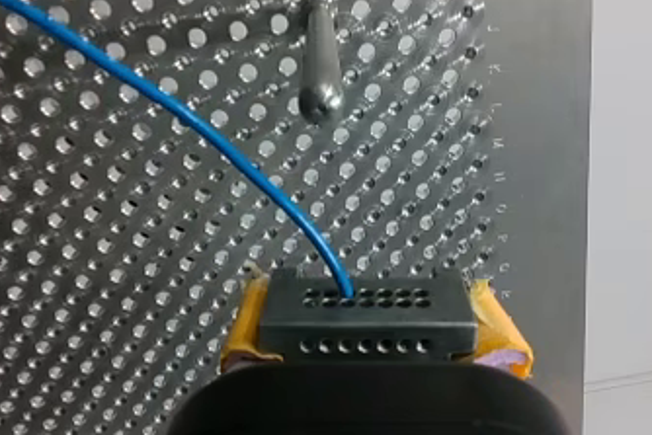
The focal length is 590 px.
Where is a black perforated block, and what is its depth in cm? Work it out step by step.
Location: (369, 313)
Opposite edges: (260, 315), (473, 315)
Size in the image = 473 - 260 = 213 px
Real size ≈ 4.0 cm
Depth = focal length × real size / size in the image = 590 × 4.0 / 213 = 11.1 cm
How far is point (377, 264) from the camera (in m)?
0.35
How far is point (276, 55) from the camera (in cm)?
29.0
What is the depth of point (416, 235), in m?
0.34
